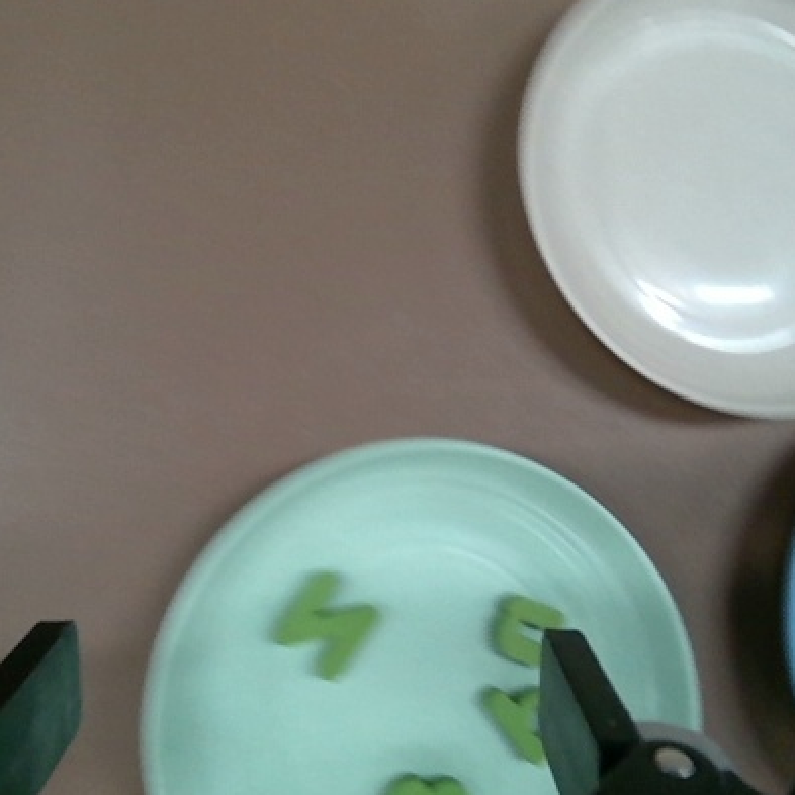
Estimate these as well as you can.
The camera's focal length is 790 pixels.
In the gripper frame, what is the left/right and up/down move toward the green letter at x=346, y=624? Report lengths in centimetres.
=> Right by 0.5 cm, down by 4.4 cm
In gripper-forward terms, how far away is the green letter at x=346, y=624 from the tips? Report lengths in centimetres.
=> About 12.4 cm
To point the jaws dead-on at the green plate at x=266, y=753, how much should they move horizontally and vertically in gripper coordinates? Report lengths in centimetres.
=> Left by 2.4 cm, down by 8.7 cm
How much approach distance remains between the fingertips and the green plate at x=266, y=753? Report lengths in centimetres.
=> About 11.1 cm
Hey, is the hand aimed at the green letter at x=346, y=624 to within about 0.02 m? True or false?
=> False
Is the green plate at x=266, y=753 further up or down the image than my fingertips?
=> Down
